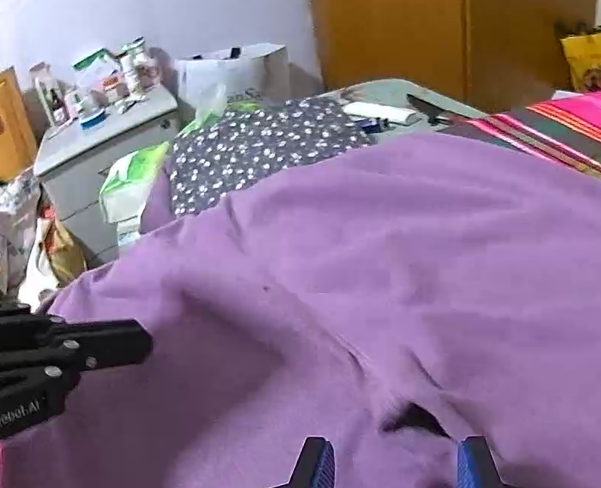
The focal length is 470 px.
(1) how far pixel (159, 178) from pixel (447, 53)
(in centimetres) Just the number.
Solution: 80.6
(2) Give me the range from the camera to pixel (80, 3). (in centimetres) Just the number.
Solution: 127.0
(3) What's the range from the camera to pixel (378, 21), in centimetres? Just the number.
Solution: 118.3
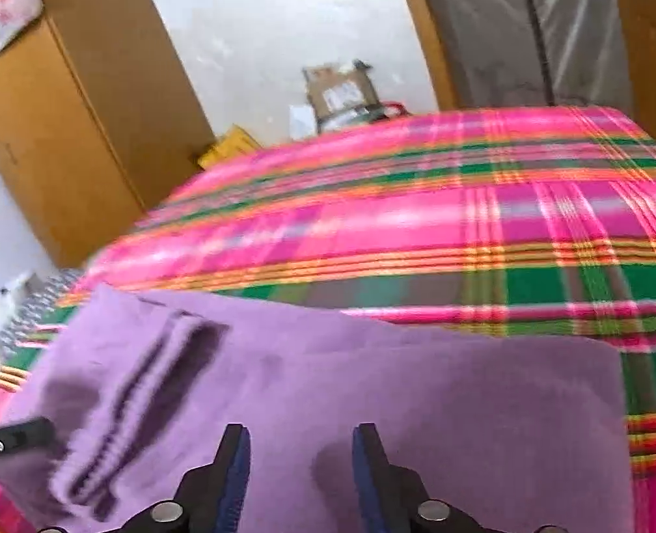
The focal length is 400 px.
(4) how far pixel (503, 116) from pixel (475, 415)
(in centimetres) Just the number.
Solution: 52.6
(5) Give me the range from the camera to pixel (475, 415). (in centimetres) Just the number.
Solution: 13.1
(6) What's the range from the camera to pixel (20, 92), in centimetres? Just the number.
Solution: 100.1
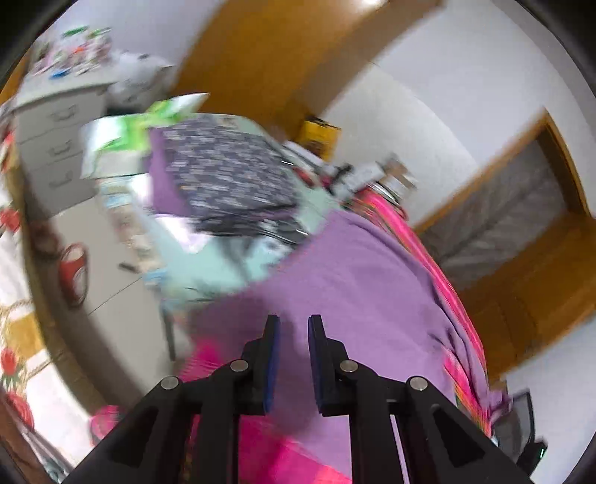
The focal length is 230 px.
(7) how far pixel (358, 262) from pixel (165, 110)
(in centimetres) Just the number.
Solution: 45.7
(8) Give me the range from the camera to pixel (230, 173). (in centimetres) Just the number.
Solution: 33.5
(9) What's the range from the camera to pixel (358, 262), in centimetres? Just the number.
Solution: 27.0
